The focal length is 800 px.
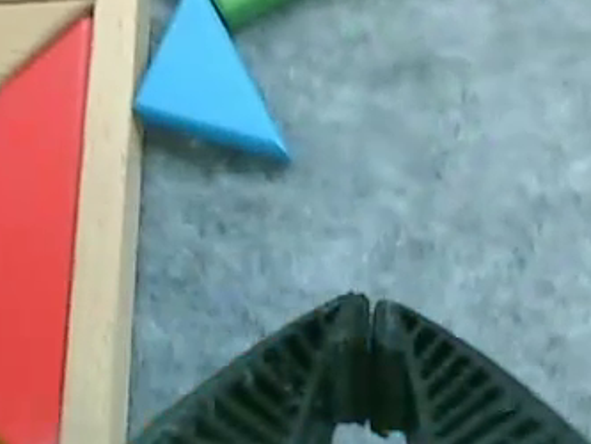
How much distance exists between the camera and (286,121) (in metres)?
0.175

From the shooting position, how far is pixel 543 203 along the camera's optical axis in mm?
162

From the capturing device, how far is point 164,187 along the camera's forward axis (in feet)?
0.579

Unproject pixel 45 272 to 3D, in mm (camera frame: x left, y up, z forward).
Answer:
(48, -10, 167)

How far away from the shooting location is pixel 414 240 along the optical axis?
16.4cm

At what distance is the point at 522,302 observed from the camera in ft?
0.519

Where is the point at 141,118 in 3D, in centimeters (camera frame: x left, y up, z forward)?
(3.2, 2.2, 17.5)

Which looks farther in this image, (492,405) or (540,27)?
(540,27)

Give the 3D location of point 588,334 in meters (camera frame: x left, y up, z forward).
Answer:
(-0.058, -0.023, 0.155)

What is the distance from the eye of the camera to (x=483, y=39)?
172 millimetres

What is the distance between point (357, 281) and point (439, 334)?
0.052 meters

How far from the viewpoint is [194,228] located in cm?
17.3

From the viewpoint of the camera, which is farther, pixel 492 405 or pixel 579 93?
pixel 579 93

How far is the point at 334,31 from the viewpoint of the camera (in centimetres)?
17.8

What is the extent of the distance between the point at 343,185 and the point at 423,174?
0.67 inches

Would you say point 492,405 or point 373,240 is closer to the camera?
point 492,405

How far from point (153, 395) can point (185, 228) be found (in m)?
0.034

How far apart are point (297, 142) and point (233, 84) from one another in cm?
1.8

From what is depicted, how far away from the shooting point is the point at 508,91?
0.551 ft

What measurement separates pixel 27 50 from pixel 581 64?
119 millimetres

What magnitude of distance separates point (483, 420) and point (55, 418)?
93 mm
